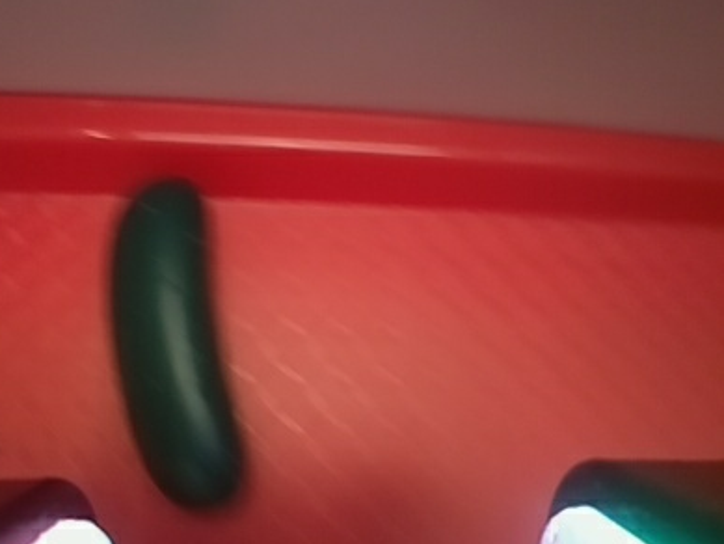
Q1. What is the depth value of point (164, 444) in cm? Number only.
A1. 12.9

Q2. Which is the more distant of point (322, 215) and point (226, 414)?
A2. point (322, 215)

Q3. Estimate the true distance between point (622, 397) and point (646, 217). Report lengths in cm. Number only.
A3. 5.1

Q4. Does point (140, 472) or point (646, 217) sit farther from the camera?
A4. point (646, 217)

Q5. dist point (164, 444) to point (226, 414) in cm? Number only.
A5. 1.5

Q6. depth of point (622, 397)
Report lengths in cm. Number only.
A6. 16.5

